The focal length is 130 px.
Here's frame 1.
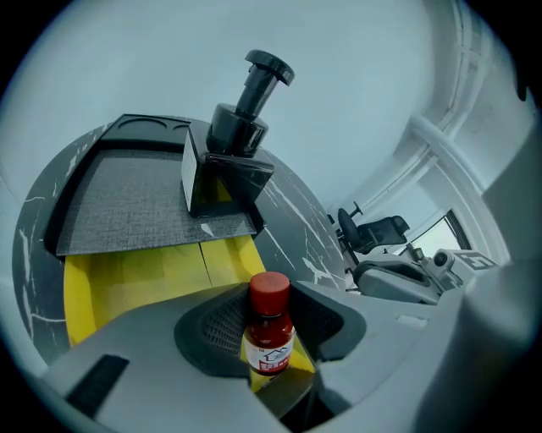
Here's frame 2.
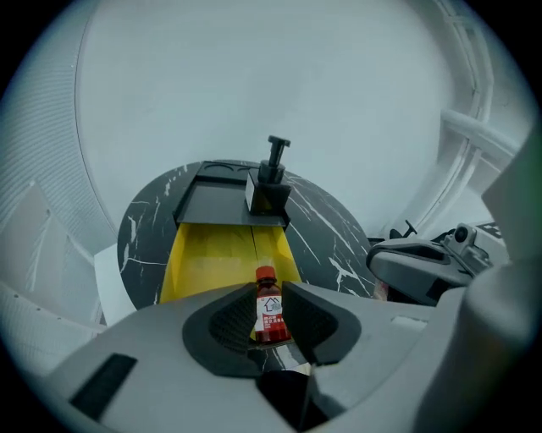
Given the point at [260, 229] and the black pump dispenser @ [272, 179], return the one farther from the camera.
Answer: That would be the point at [260, 229].
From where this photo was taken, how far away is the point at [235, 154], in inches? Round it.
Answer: The point at [235, 154] sits about 26 in away.
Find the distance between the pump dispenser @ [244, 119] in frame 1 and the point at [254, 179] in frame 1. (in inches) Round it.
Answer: Looks like 2 in.
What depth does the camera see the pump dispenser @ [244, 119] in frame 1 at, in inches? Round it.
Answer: It's about 3 in away.
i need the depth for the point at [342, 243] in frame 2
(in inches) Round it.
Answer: Looks like 14 in.
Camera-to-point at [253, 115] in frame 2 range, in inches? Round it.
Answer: It's roughly 22 in from the lens.
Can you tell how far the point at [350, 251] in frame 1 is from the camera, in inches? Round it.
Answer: Close to 68 in.
